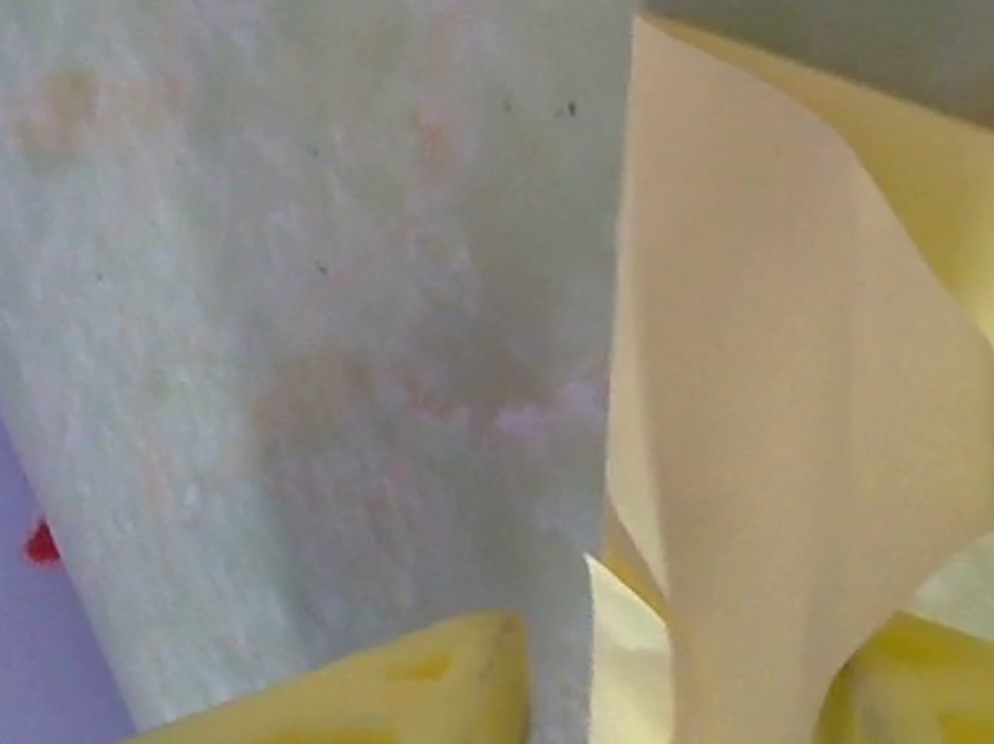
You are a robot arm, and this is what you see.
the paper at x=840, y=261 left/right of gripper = Right.
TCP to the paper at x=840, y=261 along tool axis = 1.2 inches.
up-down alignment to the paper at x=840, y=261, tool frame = Up 1.0 inches.
